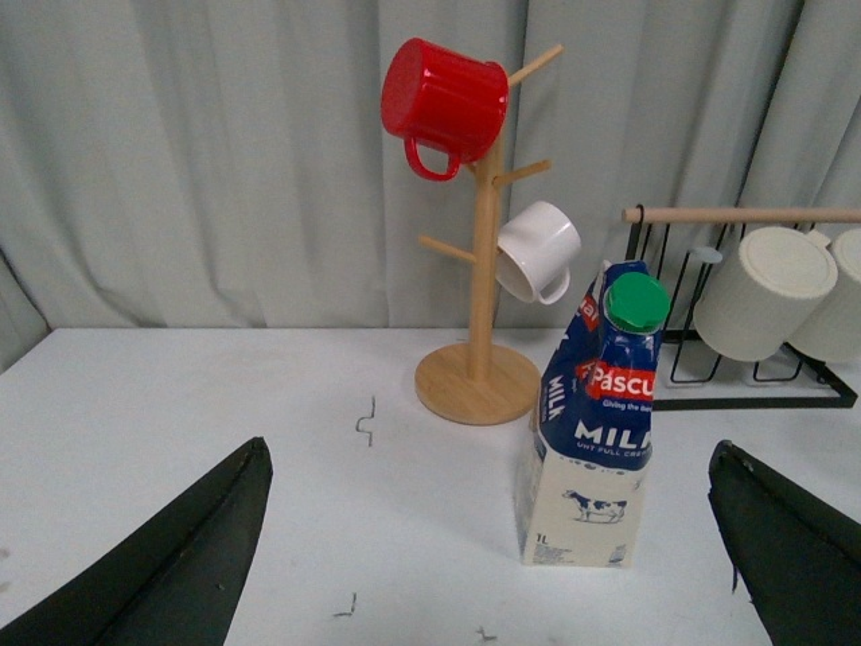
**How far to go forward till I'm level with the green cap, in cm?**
17.0

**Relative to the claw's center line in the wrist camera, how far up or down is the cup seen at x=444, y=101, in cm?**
up by 2.3

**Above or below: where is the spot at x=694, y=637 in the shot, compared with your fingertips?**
below

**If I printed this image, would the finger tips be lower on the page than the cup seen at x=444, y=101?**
yes

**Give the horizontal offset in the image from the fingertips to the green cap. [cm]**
right by 9.9

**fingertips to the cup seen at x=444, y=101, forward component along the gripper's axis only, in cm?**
31.3

